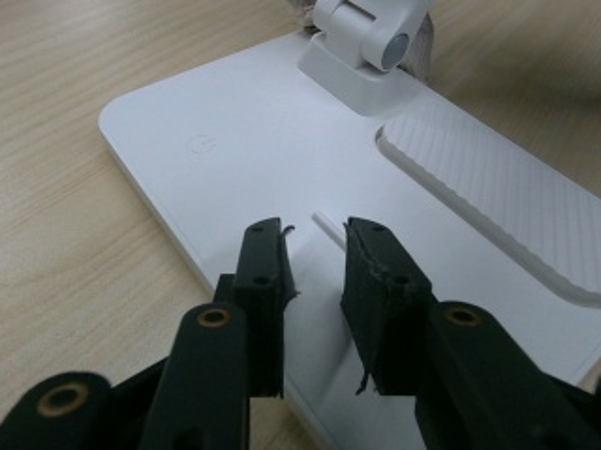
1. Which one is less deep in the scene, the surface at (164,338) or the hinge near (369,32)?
surface at (164,338)
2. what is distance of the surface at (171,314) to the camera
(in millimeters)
119
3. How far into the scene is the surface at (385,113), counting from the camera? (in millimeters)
160
